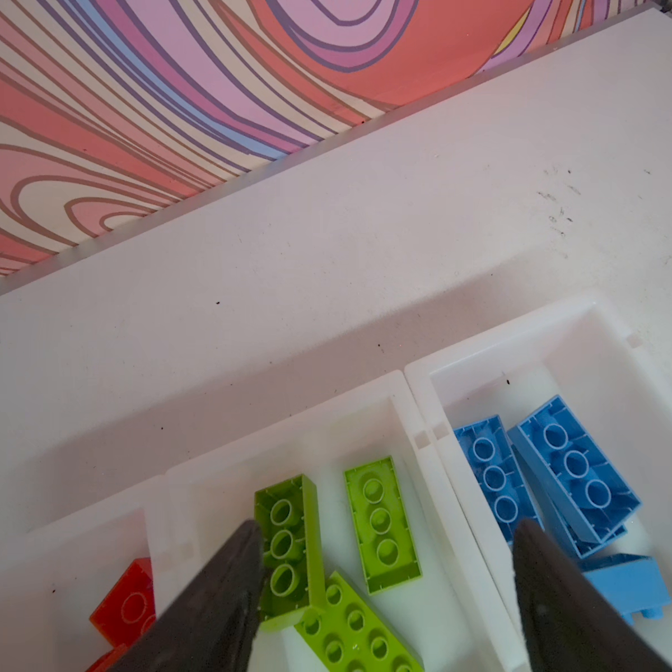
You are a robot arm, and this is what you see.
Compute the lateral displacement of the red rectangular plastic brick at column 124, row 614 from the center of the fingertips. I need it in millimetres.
left by 137 mm
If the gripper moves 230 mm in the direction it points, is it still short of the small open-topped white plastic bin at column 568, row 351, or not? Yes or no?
no
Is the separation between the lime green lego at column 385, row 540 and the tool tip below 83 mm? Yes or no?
no
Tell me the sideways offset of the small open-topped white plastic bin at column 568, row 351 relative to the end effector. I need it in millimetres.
right by 118 mm
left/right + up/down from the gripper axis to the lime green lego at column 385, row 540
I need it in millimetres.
right by 1 mm / down by 113 mm
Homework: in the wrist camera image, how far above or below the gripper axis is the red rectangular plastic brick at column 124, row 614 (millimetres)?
down by 127 mm
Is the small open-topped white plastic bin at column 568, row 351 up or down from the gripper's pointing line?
down
